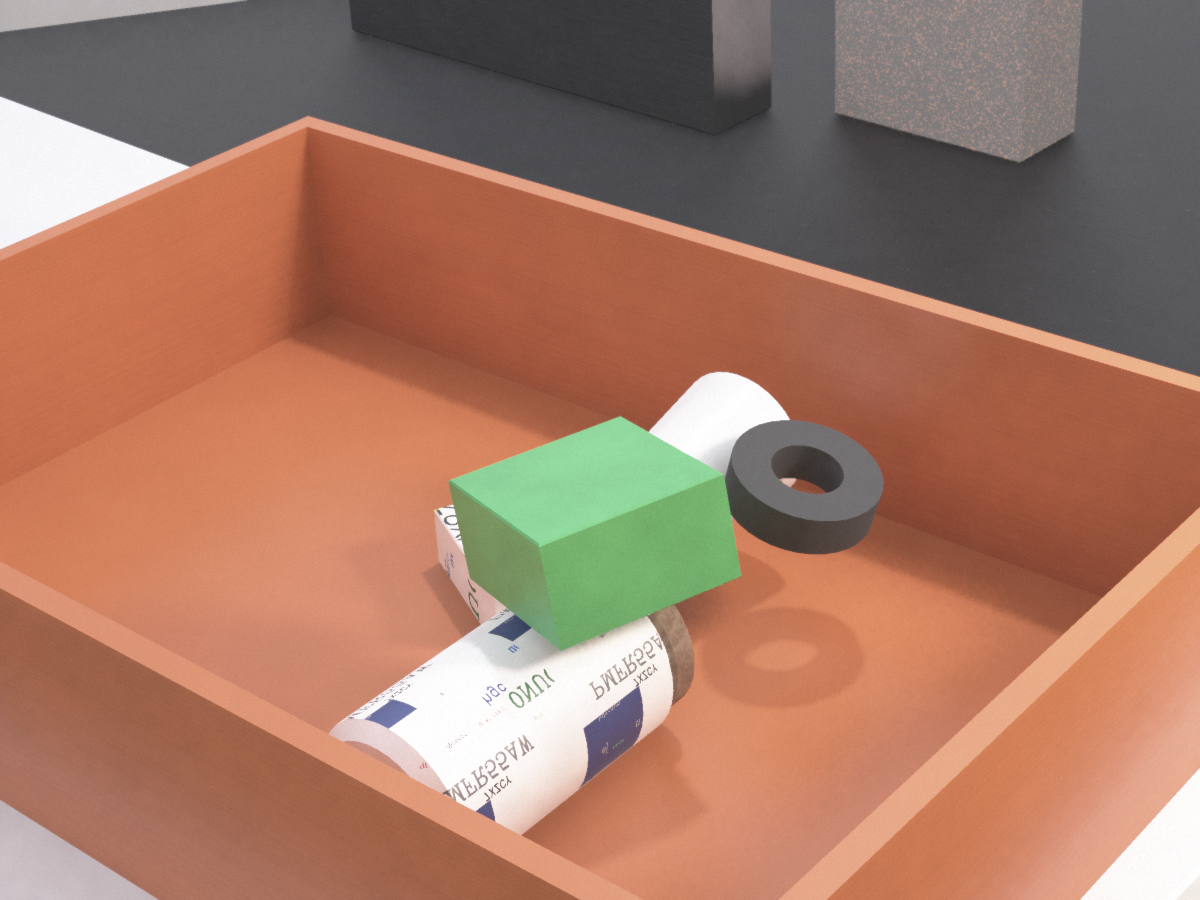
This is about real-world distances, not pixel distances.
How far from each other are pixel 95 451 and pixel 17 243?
0.391 ft

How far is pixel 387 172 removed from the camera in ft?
3.865

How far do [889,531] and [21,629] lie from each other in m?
0.417

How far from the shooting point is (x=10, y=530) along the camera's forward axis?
1.075 m

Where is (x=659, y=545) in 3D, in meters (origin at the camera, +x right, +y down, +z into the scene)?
(0.023, 0.036, 0.829)

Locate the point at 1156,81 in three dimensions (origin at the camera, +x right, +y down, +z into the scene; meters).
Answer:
(0.888, -0.588, 3.465)

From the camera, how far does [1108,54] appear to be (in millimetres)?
3580

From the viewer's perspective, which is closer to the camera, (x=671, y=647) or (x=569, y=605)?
(x=569, y=605)

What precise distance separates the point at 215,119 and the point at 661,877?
286.1 centimetres

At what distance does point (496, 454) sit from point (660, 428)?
0.169 meters

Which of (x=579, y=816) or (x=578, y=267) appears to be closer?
(x=579, y=816)

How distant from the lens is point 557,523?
819 mm

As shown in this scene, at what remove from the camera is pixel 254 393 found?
46.71 inches

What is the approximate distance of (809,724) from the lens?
0.909 metres

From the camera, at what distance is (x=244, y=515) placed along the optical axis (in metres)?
1.077

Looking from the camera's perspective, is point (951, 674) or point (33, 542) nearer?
point (951, 674)

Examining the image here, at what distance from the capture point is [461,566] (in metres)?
0.991
